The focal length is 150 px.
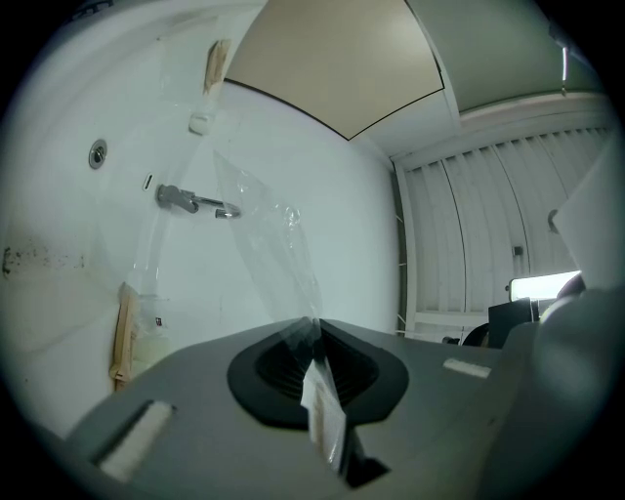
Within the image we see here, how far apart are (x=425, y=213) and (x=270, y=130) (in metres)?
1.80

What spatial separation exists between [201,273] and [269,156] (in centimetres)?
57.0

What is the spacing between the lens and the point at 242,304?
481 mm

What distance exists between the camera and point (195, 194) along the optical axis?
1.329 ft

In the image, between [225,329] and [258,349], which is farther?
[225,329]

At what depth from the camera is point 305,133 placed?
0.78m

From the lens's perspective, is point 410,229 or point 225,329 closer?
point 225,329

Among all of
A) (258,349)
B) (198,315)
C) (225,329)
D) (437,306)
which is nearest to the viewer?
(258,349)

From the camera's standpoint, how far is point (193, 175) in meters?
0.40

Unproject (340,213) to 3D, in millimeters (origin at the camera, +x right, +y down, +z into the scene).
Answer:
(178, -218, 898)

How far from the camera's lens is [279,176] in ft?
2.10

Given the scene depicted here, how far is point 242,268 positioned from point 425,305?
1.79 meters

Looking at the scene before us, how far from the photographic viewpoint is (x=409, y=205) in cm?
153.9

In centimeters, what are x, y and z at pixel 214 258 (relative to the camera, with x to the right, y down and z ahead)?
(-32.3, 3.4, 43.7)

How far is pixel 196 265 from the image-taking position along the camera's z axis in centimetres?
39.8

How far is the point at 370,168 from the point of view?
1324 millimetres

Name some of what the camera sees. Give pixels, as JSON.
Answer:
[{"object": "plastic bag", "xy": [270, 229]}]

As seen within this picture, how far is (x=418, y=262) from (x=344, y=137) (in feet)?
4.96
